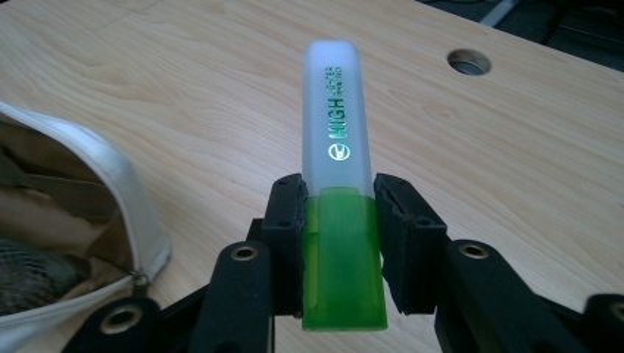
Input: Camera-to-highlighter at 339,183 range? Use a full sentence.
Output: The z-distance from the camera to the highlighter at 339,183 is 9.3 cm.
Input: For the log: distance between the surface at 128,271 and the highlighter at 339,183? Use a full sentence.
Output: The distance from the surface at 128,271 to the highlighter at 339,183 is 17.0 cm.
Input: How far is the surface at 293,205 from where the picture was taken? Use a full sentence.
Output: Measured from the camera, the surface at 293,205 is 8.0 cm away.
Input: From the camera, how far is the surface at 46,274? Use a full sentence.
Output: The surface at 46,274 appears at a camera distance of 18.3 cm.
Input: Checking: how far is the surface at 46,274 from the surface at 331,143? Use a full sentence.
Output: The distance from the surface at 46,274 to the surface at 331,143 is 19.2 cm.
Input: Which is the more faraway one, the surface at 484,318 or the surface at 331,143? Use a full sentence.
Output: Between the surface at 484,318 and the surface at 331,143, the greater distance from the camera belongs to the surface at 331,143.
Input: Is the distance from the camera to the surface at 565,68 smaller than the distance from the camera to the surface at 128,271?
Output: nope
Input: Along the viewing direction, how far away is the surface at 320,15? Use a full sentence.
Output: The picture puts the surface at 320,15 at a depth of 41.7 cm.
